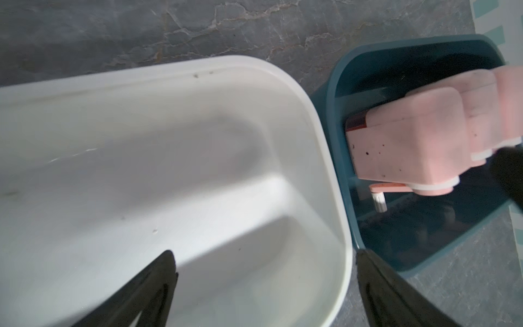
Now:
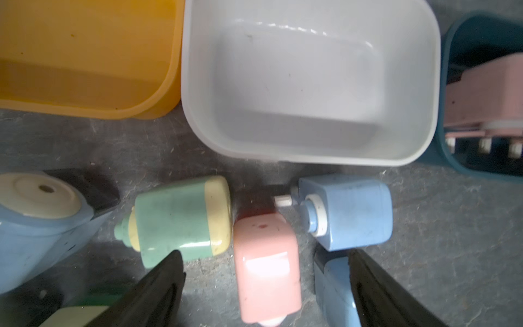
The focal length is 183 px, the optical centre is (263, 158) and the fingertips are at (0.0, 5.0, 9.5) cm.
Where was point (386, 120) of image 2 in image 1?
[296, 210]
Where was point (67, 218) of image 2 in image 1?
out of view
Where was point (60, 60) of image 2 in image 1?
out of view
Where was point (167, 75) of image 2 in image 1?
out of view
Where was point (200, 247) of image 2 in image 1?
out of view
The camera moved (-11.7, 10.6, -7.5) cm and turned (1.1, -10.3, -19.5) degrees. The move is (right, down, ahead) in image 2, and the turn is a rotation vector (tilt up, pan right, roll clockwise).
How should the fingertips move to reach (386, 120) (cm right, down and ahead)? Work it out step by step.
Match in image 1: (296, 210)
Lens distortion: small
Without the rotation = (296, 210) rotated by (-1.1, 10.3, 19.5) degrees = (310, 230)
Parallax in y = 230 − 120 = 110 px
Pixels from centre = 230 − 158 = 72 px
Depth = (focal length × move down − pixels from centre × move ahead) / parallax = (183 × 10.6 − 72 × (-7.5)) / 110 = (1939.8 − (-540)) / 110 = 2479.8 / 110 = 22.5 cm
Right of the camera ≈ 15.2 cm
Down from the camera ≈ -4.4 cm
Offset = (right, down, depth) − fingertips = (15.2, -4.4, 22.5) − (0.0, 5.0, 9.5) = (15.2, -9.4, 13.0) cm
Is that point where the fingertips would close? no
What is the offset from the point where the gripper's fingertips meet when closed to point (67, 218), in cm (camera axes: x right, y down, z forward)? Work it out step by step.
Match in image 1: out of view, so can't triangulate
Depth ≈ 13.3 cm
Right of the camera ≈ -14.3 cm
Down from the camera ≈ 4.1 cm
Offset = (right, down, depth) − fingertips = (-14.3, 4.1, 13.3) − (0.0, 5.0, 9.5) = (-14.3, -0.9, 3.8) cm
Is that point where the fingertips would close? no
